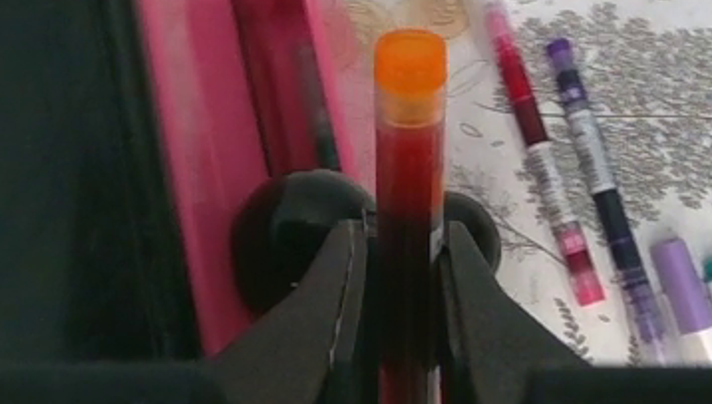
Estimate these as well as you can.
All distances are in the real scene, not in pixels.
[request] Measure how far point (667,289) and point (283,337) are from each other. Roughly is fine.
[reply] 228mm.
[request] Which is closest to the camera between point (504,381) and point (667,289)?
[reply] Point (504,381).
[request] depth of point (492,287)
Roughly is fine.
[reply] 108mm.
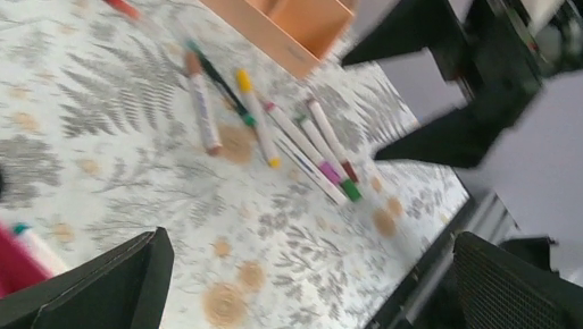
[request] Measure how far point (207,91) and point (144,289) are from each other. Roughly is fine.
[reply] 424mm.
[request] Which is closest to the camera between point (241,303) and point (497,277)?
[reply] Point (497,277).
[request] depth of point (278,312)
Roughly is fine.
[reply] 452mm.
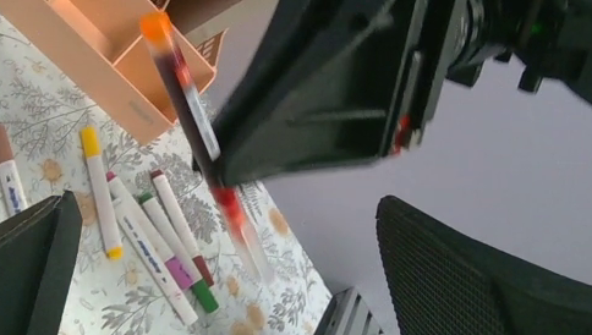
[request] Measure how far point (159,53) and point (181,298) are from each other. Roughly is fine.
[reply] 324mm.
[request] Which is closest to the camera between point (210,16) and point (159,53)?
[reply] Point (159,53).
[request] depth of point (103,72)
Roughly is fine.
[reply] 469mm.
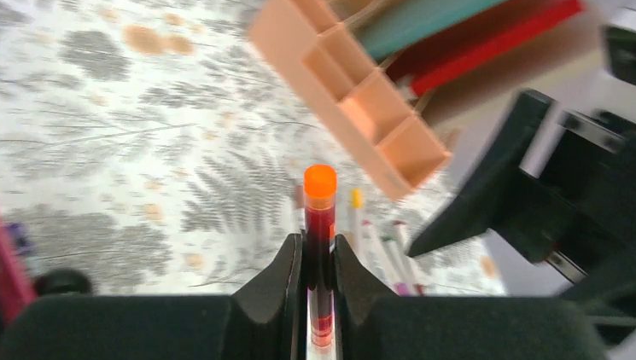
[request] Measure how far point (37,258) and point (621,306) are from each other. Roughly is fine.
[reply] 372mm.
[request] Which is closest to the camera between point (75,101) and point (330,131)?
[reply] Point (75,101).
[request] depth of point (145,73)
Roughly is fine.
[reply] 394mm.
